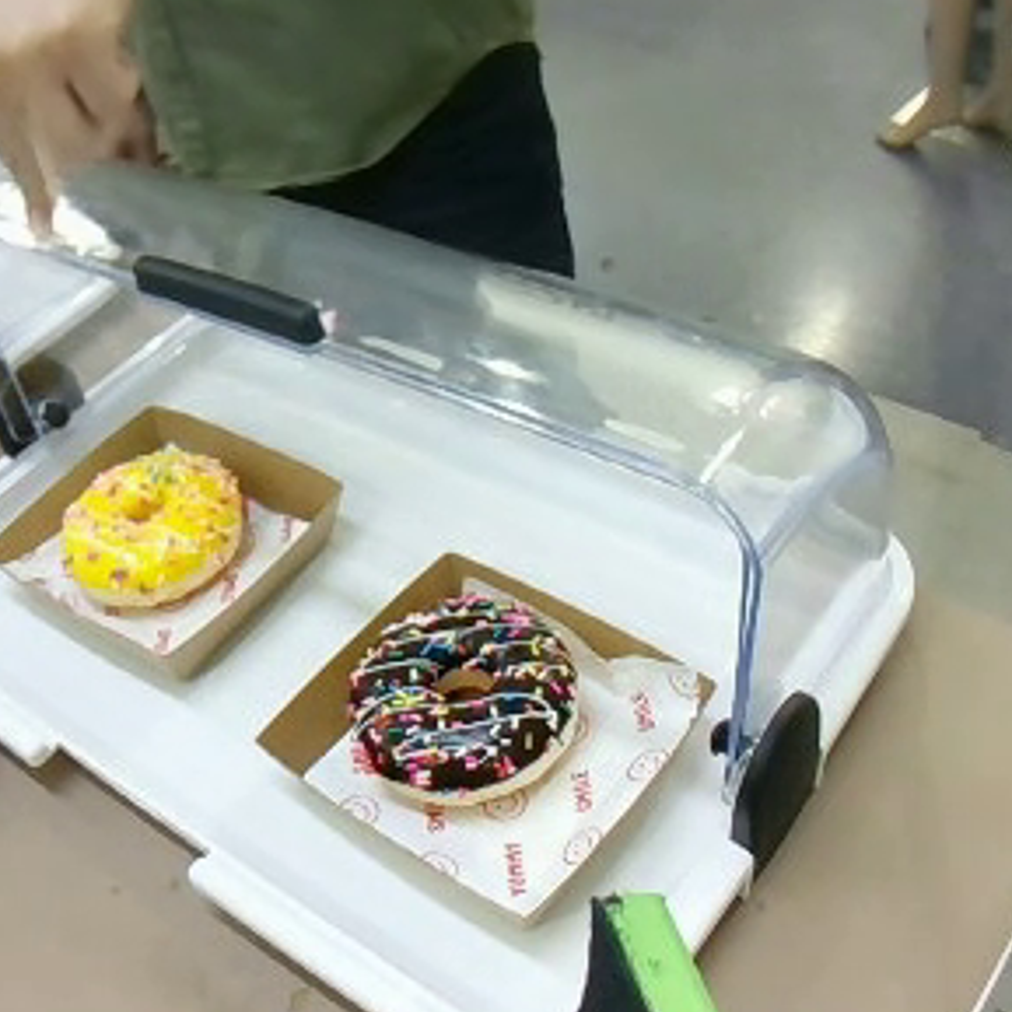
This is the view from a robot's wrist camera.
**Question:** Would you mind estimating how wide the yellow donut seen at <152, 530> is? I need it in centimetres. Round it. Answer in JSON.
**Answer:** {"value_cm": 9}

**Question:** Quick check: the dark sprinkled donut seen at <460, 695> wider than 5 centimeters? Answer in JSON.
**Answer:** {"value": true}

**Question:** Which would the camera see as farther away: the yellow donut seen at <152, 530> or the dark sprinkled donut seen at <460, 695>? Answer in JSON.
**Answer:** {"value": "yellow donut"}

